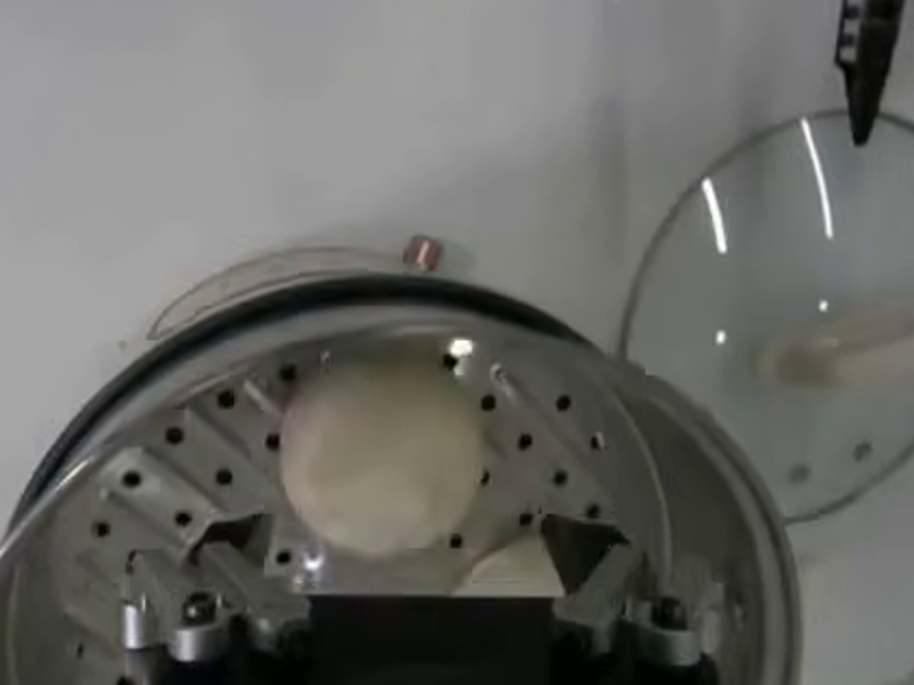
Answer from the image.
Could a parallel gripper set to 3cm close around the baozi?
Answer: No
